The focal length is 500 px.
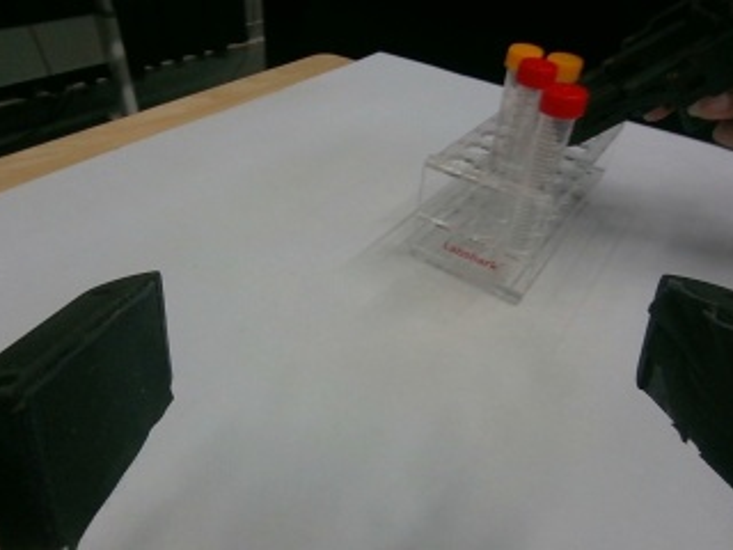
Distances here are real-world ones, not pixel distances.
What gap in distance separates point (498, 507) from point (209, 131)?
15.80 inches

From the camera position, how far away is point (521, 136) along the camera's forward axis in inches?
11.24

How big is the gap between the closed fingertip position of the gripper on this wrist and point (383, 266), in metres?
0.217

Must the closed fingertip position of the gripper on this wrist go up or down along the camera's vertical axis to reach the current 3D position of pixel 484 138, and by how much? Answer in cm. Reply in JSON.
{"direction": "up", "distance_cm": 9.8}

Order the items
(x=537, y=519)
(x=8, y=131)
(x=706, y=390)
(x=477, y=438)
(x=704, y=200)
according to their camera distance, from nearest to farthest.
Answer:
(x=706, y=390) < (x=537, y=519) < (x=477, y=438) < (x=704, y=200) < (x=8, y=131)

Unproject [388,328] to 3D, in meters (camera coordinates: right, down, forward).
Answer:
(0.012, 0.031, 0.287)

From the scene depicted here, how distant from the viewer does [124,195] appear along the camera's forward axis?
0.374 meters

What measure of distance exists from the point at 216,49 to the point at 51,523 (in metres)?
2.749

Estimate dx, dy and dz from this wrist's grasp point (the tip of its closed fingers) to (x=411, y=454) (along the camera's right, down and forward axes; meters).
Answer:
(0.013, 0.074, 0.113)

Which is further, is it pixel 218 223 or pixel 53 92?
pixel 53 92

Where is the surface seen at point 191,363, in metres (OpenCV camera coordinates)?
(-0.092, 0.046, 0.258)

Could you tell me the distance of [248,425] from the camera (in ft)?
0.764

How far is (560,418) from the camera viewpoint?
24.8 centimetres

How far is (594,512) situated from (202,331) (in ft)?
0.692

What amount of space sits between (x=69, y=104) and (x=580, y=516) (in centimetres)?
224.7

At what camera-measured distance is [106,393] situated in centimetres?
7.0

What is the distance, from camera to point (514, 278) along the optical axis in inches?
12.58

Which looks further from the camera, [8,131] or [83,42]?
[8,131]

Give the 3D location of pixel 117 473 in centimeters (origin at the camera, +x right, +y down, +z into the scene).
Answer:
(-3.8, 3.0, 7.4)

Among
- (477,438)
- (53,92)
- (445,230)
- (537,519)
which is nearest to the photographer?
(537,519)

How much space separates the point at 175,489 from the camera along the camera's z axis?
0.207 m

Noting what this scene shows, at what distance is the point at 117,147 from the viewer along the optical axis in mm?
469

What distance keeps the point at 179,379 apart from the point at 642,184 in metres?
0.408

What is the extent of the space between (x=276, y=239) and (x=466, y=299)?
0.135 m

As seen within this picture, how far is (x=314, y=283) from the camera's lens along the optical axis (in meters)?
0.312

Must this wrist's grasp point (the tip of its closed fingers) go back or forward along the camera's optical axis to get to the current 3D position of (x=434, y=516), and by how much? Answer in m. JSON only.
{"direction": "forward", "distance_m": 0.092}

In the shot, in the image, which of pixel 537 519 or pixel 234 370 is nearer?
pixel 537 519
